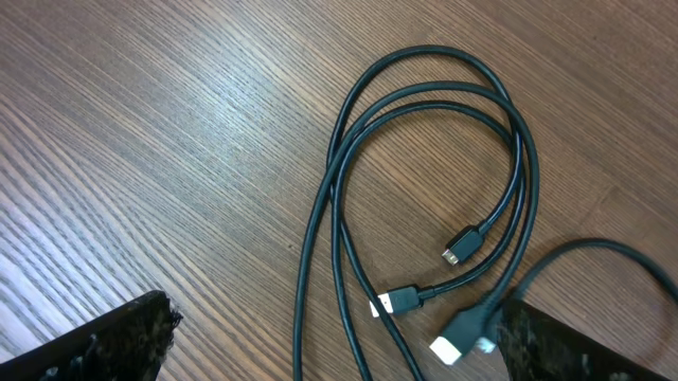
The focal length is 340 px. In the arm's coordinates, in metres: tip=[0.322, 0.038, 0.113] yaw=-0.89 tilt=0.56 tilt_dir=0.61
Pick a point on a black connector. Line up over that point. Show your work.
Black connector: pixel (462, 247)
Where the gripper would land: (329, 265)
Error right in the picture ≈ 0.083 m
Error up in the picture ≈ 0.012 m
Picture right, in the arm's axes = (cos(yaw), sin(yaw)) = (cos(-0.89), sin(-0.89)) = (0.629, -0.777)
Picture up, in the arm's axes = (-sin(yaw), cos(yaw)) = (0.777, 0.629)
Move = error right · picture right + error up · picture up = 0.083 · (0.629, -0.777) + 0.012 · (0.777, 0.629) = (0.062, -0.057) m
New position = tip + move = (0.322, 0.038) + (0.062, -0.057) = (0.384, -0.019) m
Distance to move = √(0.062² + (-0.057)²) = 0.084 m
Already lined up (within 0.02 m)? 0.084 ≥ 0.02, so no
